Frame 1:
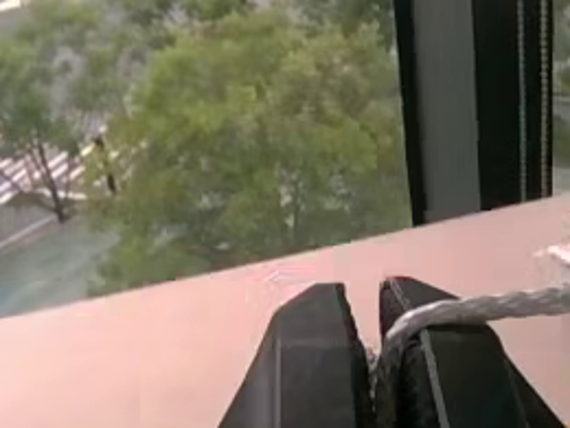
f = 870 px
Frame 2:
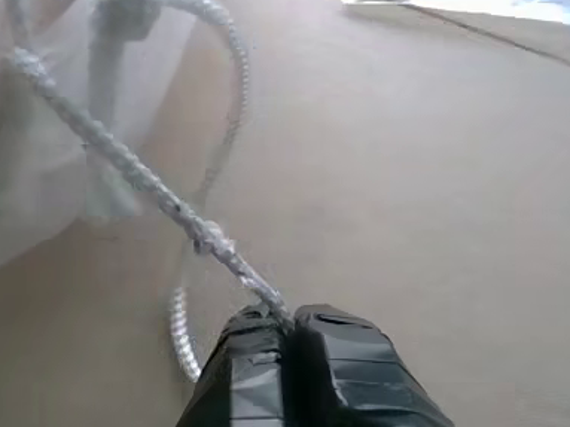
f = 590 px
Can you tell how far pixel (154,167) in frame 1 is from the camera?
roughly 46 inches

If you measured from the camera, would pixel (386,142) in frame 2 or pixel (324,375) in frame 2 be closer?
pixel (324,375) in frame 2

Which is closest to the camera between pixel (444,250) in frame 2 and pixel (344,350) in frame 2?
pixel (344,350) in frame 2

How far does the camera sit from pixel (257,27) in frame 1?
roughly 44 inches

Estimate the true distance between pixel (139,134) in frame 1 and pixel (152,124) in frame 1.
roughly 1 inch

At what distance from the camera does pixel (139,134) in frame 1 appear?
roughly 45 inches

